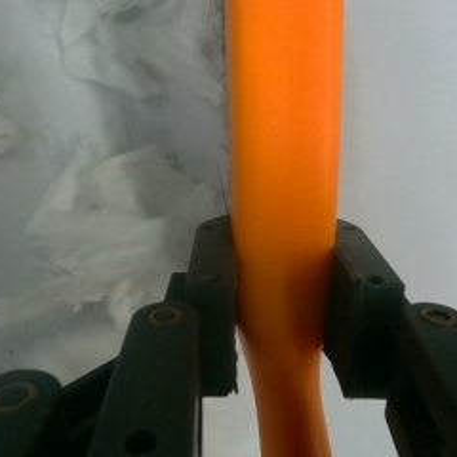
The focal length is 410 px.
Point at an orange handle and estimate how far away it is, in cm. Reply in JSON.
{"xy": [286, 33], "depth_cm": 7.8}
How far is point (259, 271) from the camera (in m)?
0.090
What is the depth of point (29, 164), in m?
0.138
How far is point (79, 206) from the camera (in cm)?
14.5
